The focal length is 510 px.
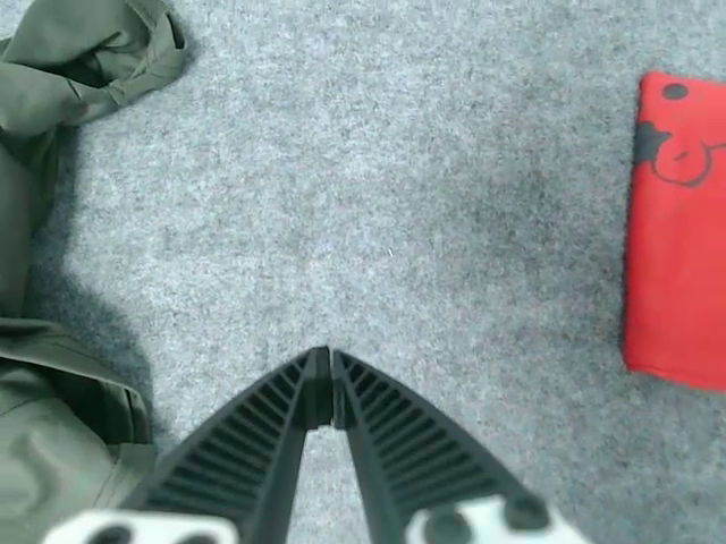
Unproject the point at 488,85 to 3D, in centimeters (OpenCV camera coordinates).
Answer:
(6.1, -8.2, 23.4)

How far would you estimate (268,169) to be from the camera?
23.9cm

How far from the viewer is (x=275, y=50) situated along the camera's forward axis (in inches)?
9.23

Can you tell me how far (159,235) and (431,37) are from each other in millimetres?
154

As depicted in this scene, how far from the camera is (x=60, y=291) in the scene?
0.244 metres

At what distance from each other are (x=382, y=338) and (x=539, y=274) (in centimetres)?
7.8

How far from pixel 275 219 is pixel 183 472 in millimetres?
164

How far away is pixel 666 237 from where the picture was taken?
216 millimetres

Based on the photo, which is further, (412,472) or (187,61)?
(187,61)

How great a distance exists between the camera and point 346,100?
236 mm

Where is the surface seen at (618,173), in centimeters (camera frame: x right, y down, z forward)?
(12.0, -4.2, 23.5)

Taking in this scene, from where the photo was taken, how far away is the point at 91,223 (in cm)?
24.2

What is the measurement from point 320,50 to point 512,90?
0.088m

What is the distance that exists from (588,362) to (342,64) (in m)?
0.178

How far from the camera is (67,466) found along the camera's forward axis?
0.203m

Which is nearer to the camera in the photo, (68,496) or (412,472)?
(412,472)

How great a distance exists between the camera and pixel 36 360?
19.6cm

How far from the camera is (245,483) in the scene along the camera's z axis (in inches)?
3.37

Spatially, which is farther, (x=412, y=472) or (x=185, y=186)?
(x=185, y=186)

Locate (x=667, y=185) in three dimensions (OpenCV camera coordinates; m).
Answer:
(0.132, -0.034, 0.218)

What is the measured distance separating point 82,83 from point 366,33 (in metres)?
0.131
